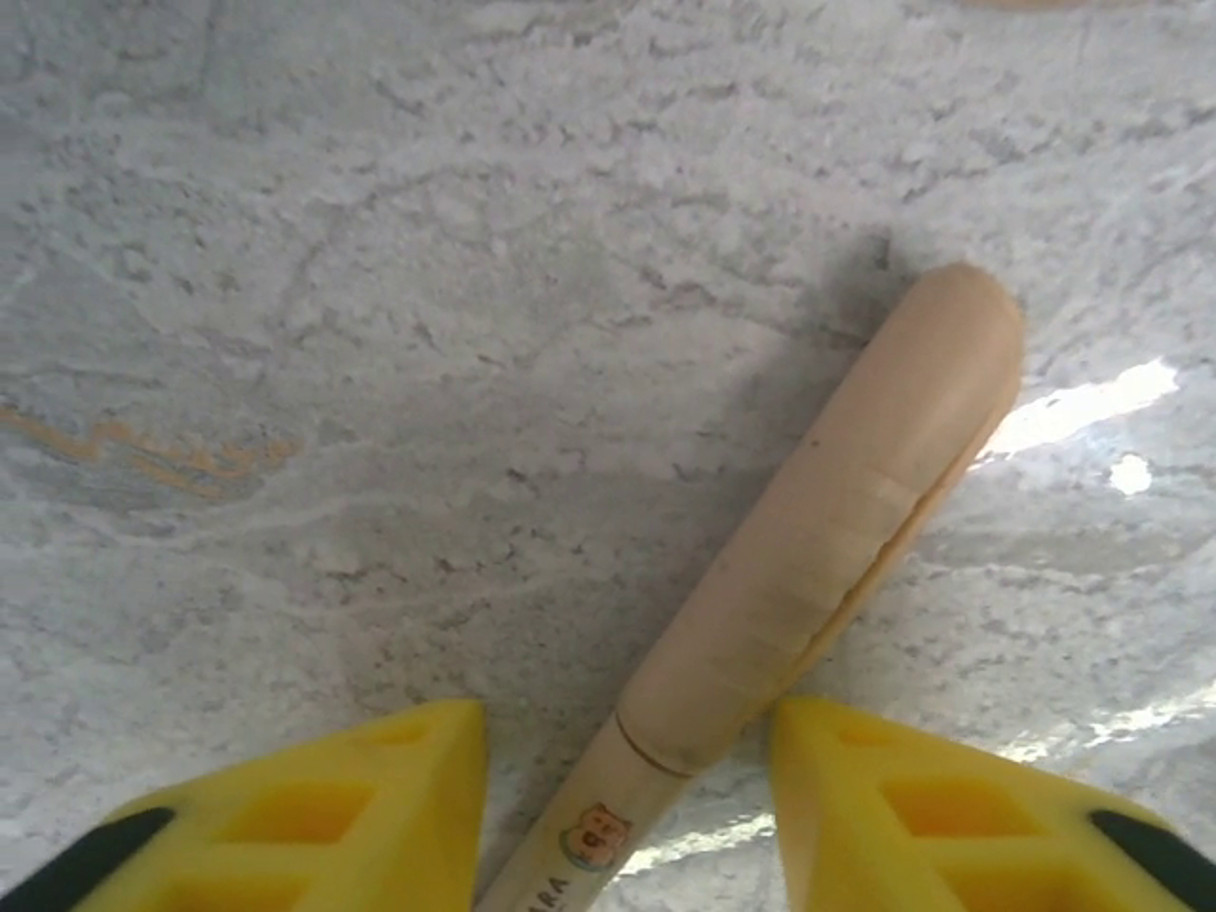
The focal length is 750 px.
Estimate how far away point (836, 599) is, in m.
0.074
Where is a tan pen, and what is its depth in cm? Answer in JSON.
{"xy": [931, 388], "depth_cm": 6.7}
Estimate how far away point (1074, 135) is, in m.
0.072
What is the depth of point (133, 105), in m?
0.070
